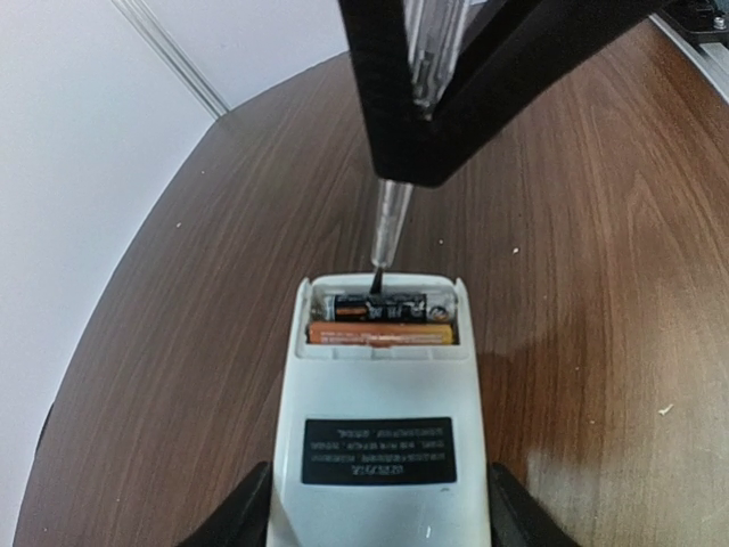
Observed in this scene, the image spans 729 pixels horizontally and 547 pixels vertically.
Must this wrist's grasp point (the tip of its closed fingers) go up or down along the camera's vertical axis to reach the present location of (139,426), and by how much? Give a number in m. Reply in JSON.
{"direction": "down", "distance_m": 0.057}

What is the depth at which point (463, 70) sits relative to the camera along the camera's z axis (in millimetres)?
64

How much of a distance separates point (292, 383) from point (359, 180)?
20.7cm

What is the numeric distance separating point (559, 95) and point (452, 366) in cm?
22.8

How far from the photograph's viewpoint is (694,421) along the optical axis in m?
0.098

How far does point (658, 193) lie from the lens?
151 millimetres

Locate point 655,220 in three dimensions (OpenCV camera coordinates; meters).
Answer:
(0.132, -0.030, 0.146)

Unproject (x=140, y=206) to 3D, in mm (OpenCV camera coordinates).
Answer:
(-403, -134, 571)

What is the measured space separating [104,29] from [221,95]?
0.947 ft

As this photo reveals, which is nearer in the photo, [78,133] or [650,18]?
[650,18]

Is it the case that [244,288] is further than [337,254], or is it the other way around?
[244,288]

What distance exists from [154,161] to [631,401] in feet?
2.421

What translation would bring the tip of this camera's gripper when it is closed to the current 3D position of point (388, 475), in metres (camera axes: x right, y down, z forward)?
(0.002, -0.009, -0.011)

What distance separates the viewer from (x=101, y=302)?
454 mm

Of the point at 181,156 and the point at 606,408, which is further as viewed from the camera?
the point at 181,156

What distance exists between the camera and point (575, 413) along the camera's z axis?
0.124 m

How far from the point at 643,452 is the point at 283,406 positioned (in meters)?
0.121

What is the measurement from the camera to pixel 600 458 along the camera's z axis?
0.110 meters

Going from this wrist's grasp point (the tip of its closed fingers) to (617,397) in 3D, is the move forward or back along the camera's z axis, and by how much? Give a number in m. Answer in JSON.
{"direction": "forward", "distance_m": 0.025}

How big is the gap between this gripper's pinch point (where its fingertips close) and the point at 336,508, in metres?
0.019

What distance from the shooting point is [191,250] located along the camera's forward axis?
36.4 cm

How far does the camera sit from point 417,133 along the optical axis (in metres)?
0.069

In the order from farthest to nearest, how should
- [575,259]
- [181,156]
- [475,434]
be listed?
[181,156] → [575,259] → [475,434]

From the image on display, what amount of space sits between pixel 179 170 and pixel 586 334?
66.8 centimetres

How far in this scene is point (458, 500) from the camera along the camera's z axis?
0.077 metres

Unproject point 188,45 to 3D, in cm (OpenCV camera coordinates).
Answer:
(-36.4, -46.9, 59.2)

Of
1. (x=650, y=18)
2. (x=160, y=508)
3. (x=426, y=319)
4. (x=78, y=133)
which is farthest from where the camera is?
(x=78, y=133)
